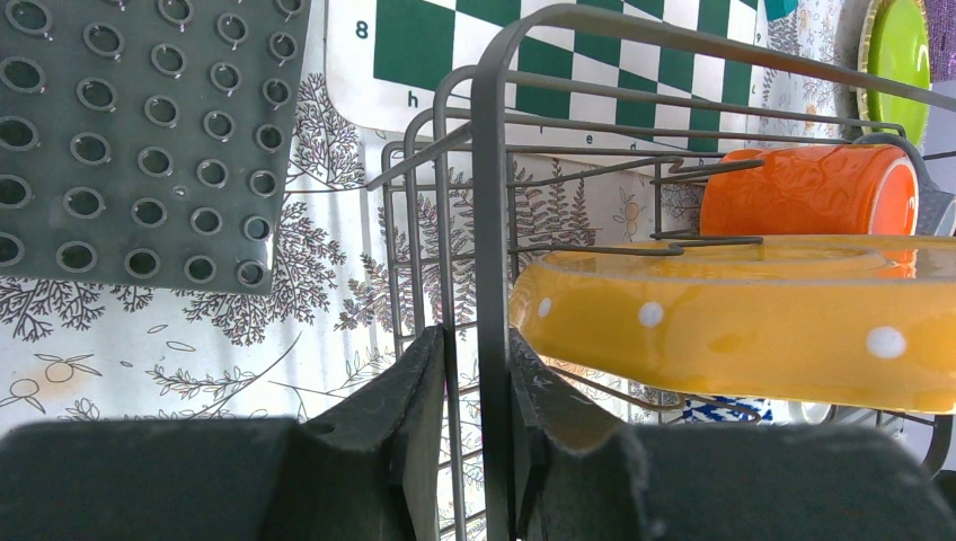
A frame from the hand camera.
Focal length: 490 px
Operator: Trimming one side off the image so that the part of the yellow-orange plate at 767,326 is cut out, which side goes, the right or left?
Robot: right
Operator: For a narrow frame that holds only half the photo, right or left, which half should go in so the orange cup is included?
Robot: right
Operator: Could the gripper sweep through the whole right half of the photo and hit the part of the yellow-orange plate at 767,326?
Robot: yes
